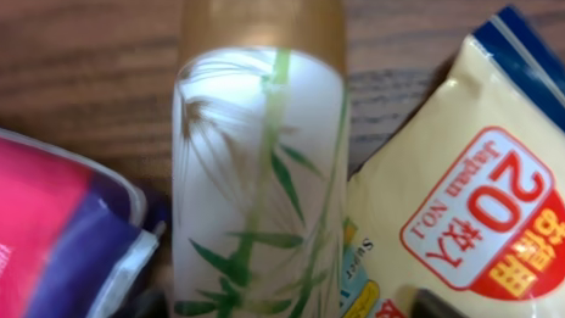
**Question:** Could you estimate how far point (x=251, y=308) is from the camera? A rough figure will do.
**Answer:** 7 cm

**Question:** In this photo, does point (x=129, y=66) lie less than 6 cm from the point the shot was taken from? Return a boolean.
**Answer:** false

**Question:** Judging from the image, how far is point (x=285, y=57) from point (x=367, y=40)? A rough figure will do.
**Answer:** 6 cm

